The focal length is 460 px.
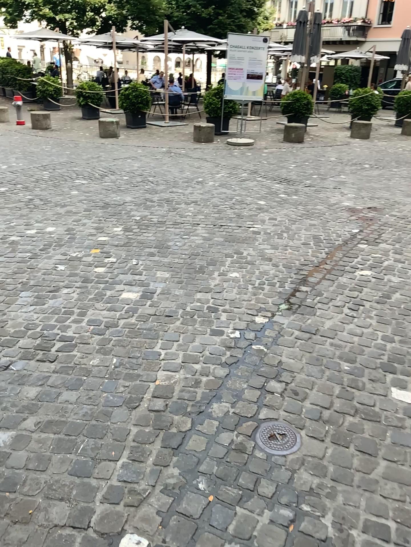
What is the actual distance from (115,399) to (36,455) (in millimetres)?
458

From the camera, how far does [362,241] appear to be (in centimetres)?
448

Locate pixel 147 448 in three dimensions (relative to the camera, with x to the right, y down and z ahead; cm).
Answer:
(-24, 77, 194)

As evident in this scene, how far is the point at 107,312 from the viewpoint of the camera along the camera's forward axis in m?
3.09

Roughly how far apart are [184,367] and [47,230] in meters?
2.79

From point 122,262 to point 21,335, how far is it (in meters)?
1.27

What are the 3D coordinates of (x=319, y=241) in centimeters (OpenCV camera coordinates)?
(112, -26, 448)

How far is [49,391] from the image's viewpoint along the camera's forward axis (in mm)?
2291

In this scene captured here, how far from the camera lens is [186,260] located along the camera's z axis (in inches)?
157

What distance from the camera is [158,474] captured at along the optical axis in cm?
182

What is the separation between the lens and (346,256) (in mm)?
4152

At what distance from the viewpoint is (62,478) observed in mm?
1778

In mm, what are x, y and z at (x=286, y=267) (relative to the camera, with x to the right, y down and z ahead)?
(706, -4, 3916)

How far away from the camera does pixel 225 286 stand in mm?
3520

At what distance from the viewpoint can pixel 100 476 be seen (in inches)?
70.7

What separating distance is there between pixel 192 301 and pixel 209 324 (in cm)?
35

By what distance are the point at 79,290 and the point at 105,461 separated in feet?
5.68
